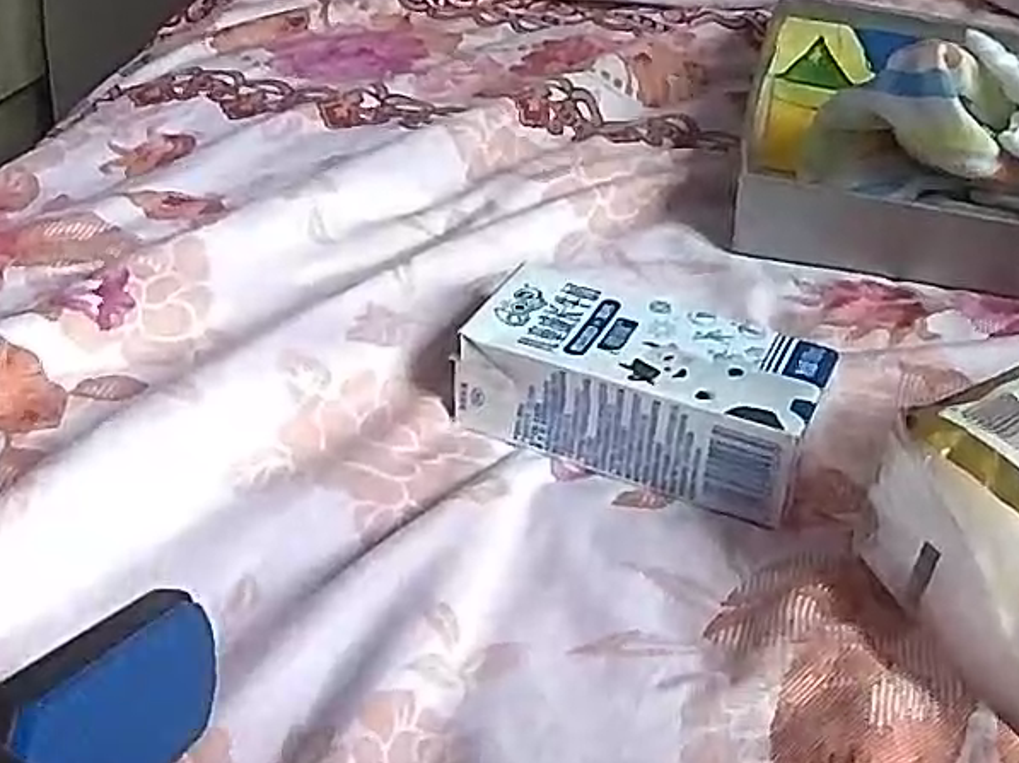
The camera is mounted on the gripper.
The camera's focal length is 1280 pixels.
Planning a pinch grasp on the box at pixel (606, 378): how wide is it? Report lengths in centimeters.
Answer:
6 cm
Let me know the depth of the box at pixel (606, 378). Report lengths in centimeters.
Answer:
40 cm
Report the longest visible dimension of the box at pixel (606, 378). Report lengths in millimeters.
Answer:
114 mm
